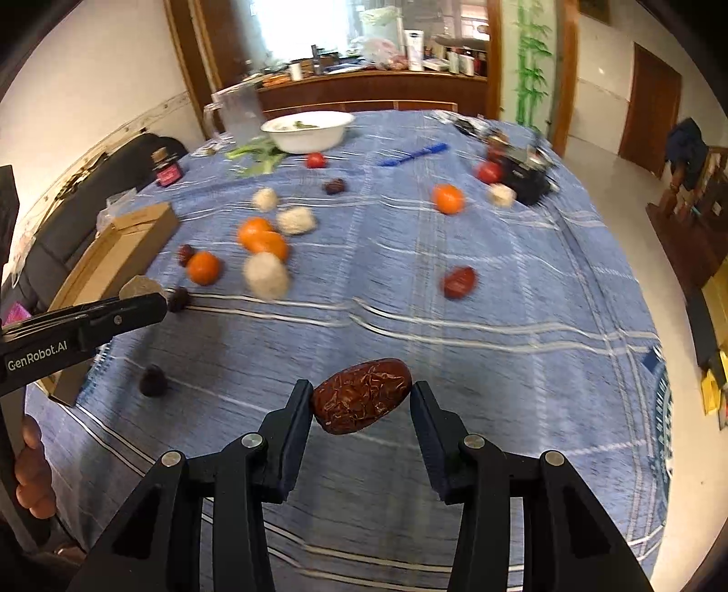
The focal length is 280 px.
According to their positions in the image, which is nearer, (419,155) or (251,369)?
(251,369)

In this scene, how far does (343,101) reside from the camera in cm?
79.4

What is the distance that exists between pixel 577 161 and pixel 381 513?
3.830ft

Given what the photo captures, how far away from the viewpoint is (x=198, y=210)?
1.140ft

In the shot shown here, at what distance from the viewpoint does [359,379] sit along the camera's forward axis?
110mm

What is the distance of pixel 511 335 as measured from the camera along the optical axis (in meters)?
0.174

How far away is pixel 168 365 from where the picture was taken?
195 millimetres

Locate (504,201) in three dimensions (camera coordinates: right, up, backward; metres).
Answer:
(0.157, 0.123, -0.256)

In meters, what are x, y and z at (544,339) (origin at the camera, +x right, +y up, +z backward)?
(0.129, -0.017, -0.163)

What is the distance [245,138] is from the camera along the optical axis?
0.451 metres

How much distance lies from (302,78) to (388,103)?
15.34 inches

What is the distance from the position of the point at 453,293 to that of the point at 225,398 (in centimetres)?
17.8

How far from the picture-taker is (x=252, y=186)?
1.160 ft

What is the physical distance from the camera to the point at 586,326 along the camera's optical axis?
16.1 cm

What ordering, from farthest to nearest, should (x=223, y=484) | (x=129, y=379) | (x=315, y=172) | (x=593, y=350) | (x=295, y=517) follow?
(x=315, y=172)
(x=129, y=379)
(x=593, y=350)
(x=295, y=517)
(x=223, y=484)

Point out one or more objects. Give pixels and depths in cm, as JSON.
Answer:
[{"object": "wrinkled red date", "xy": [361, 395], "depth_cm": 10.6}]

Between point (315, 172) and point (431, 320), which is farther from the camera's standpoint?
point (315, 172)

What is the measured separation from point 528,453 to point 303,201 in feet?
1.072
